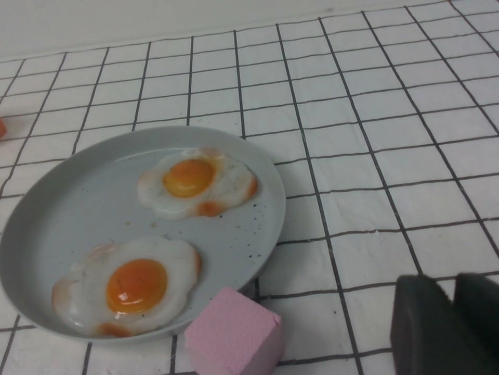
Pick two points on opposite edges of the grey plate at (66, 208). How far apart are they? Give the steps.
True span ~ 18.4 cm
Opposite edges: (25, 316), (258, 147)
Apparent span = sqrt((258 - 25)**2 + (316 - 147)**2) = 288 px
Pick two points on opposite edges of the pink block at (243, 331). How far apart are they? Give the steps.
True span ~ 4.5 cm
Opposite edges: (185, 331), (283, 331)
Apparent span = 283 - 185 = 98 px
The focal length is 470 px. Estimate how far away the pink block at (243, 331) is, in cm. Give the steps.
Depth = focal length * true span / apparent span = 470 * 4.5 / 98 = 21.6 cm
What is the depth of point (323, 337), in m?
0.24
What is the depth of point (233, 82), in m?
0.44
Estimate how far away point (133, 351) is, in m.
0.25
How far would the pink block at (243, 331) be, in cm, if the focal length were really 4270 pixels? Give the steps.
Depth = focal length * true span / apparent span = 4270 * 4.5 / 98 = 196.1 cm
